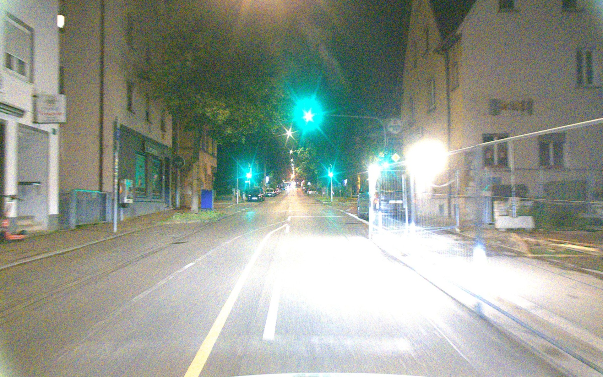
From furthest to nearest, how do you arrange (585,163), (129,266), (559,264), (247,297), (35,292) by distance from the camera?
(585,163)
(129,266)
(559,264)
(35,292)
(247,297)

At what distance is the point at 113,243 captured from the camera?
1478cm

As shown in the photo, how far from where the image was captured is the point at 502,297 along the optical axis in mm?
7054

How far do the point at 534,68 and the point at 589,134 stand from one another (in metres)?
3.47

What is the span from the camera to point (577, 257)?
404 inches

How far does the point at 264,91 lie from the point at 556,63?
13.0 m

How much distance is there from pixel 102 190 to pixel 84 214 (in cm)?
312

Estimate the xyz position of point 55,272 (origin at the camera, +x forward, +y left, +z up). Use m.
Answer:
(9.96, 4.93, -1.63)

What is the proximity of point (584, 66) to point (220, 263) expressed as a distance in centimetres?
1840

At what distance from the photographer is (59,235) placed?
1645cm

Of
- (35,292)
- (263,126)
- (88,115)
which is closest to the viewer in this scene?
(35,292)

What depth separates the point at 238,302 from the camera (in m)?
6.83

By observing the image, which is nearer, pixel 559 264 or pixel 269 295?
pixel 269 295

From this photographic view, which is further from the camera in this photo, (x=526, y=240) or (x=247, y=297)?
(x=526, y=240)

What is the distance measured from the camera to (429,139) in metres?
26.2

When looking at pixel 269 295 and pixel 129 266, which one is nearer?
pixel 269 295

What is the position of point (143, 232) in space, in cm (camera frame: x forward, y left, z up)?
(1839, 589, -162)

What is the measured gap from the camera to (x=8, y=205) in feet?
46.0

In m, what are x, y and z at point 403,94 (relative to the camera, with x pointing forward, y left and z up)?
(32.23, -6.18, 5.50)

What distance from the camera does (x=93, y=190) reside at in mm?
22215

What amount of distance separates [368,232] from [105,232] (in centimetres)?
914

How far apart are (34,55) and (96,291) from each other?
34.4 ft

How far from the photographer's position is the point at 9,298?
7604mm
